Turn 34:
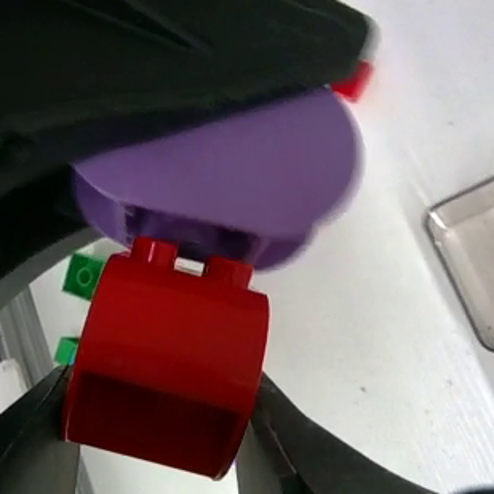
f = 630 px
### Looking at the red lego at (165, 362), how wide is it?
I'd say 32 mm.

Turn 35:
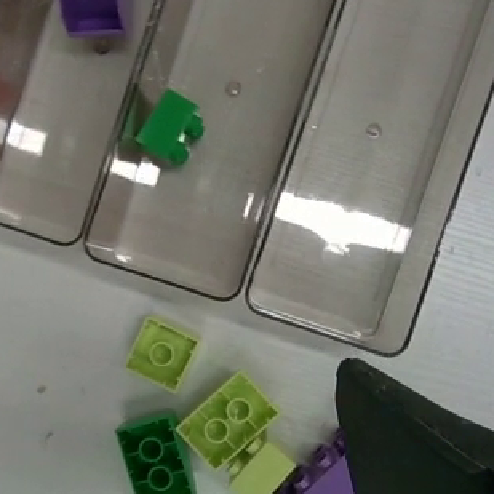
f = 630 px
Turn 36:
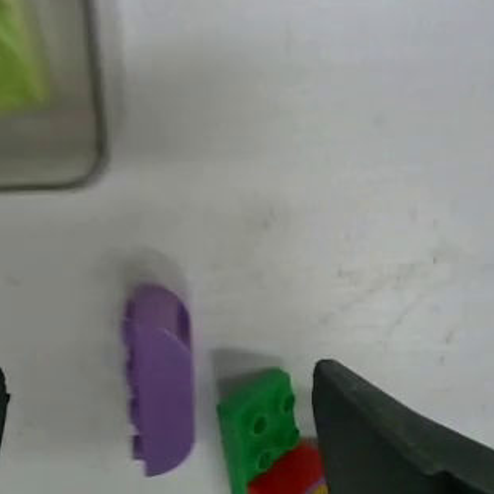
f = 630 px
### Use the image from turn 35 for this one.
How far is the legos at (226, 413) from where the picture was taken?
The depth is 338 mm.

